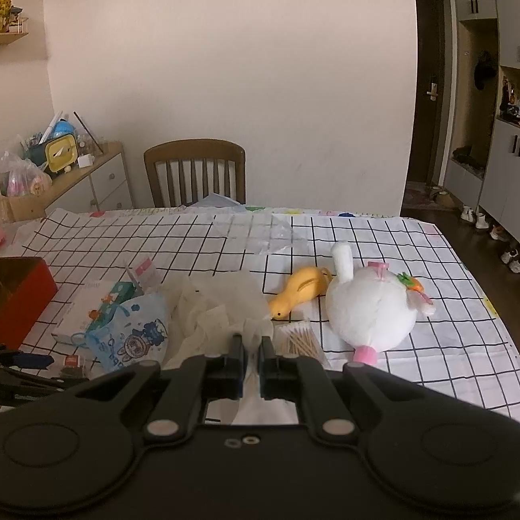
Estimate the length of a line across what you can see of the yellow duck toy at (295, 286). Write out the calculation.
True size ~ 3.8 cm
Edges: (289, 277), (305, 301)
Size in the image = sqrt((305 - 289)**2 + (301 - 277)**2) = 29 px
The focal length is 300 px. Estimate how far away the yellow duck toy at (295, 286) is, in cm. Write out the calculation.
Distance = focal length * true size / size in the image = 300 * 3.8 / 29 = 39.3 cm
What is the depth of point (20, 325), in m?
0.336
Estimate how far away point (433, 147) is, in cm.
241.8
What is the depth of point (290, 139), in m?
1.144
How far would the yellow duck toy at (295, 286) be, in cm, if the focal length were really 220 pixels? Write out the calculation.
Distance = focal length * true size / size in the image = 220 * 3.8 / 29 = 28.8 cm
